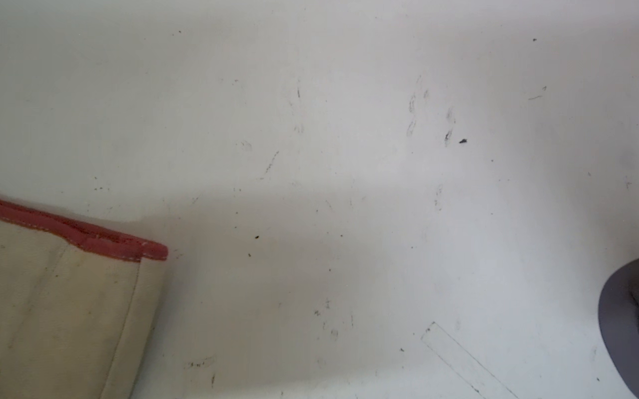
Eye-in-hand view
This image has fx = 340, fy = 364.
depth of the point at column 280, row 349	16.8 centimetres
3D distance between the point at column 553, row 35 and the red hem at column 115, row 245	30.7 centimetres
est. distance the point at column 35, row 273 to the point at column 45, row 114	8.5 centimetres
